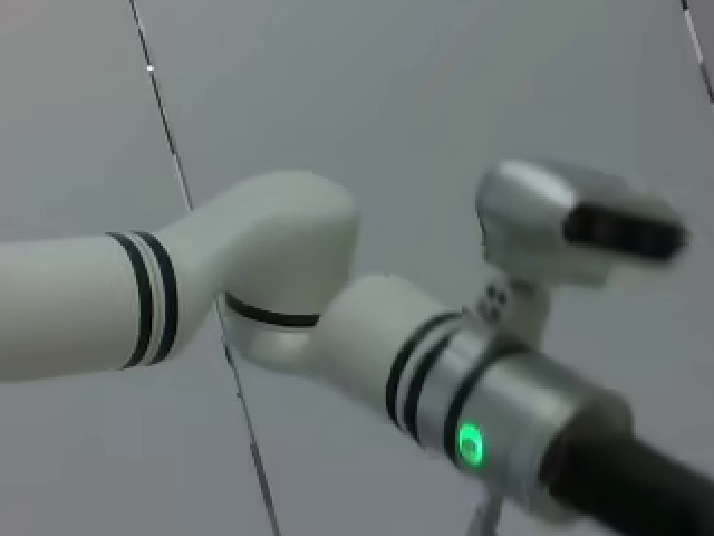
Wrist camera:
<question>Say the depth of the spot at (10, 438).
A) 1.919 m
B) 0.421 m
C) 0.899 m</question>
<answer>C</answer>
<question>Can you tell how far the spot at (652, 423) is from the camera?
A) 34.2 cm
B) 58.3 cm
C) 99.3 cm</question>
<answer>C</answer>
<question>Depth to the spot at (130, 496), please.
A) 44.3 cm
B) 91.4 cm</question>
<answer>B</answer>
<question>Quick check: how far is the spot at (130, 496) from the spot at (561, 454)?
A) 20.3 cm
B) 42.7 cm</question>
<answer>B</answer>
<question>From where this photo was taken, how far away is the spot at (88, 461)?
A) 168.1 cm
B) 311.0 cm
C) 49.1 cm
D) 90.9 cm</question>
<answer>D</answer>
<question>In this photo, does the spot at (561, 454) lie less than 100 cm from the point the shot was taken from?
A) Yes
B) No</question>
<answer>A</answer>
